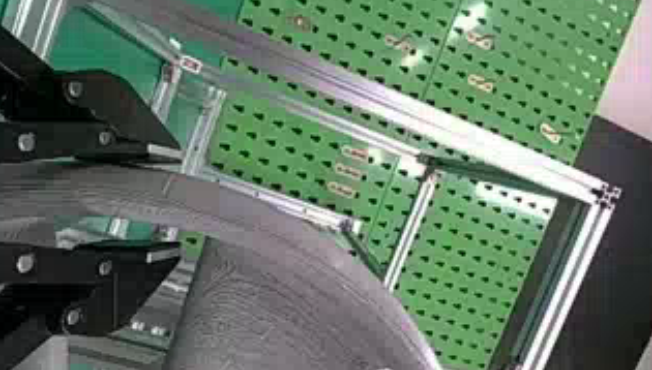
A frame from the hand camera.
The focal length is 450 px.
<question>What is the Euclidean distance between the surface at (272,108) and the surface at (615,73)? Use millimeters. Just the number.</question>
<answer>1083</answer>
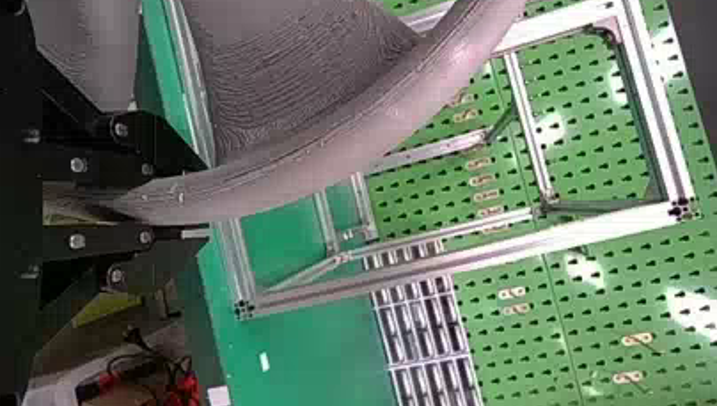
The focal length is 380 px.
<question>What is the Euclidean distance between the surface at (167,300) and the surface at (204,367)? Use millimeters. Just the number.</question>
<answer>1029</answer>
